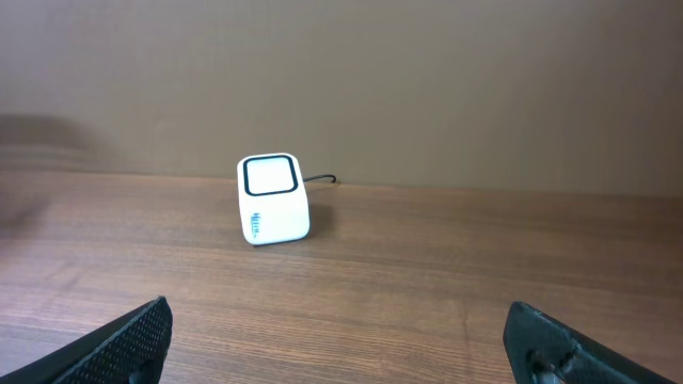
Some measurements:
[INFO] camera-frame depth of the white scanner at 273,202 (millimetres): 462
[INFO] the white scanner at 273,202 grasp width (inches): 3.5
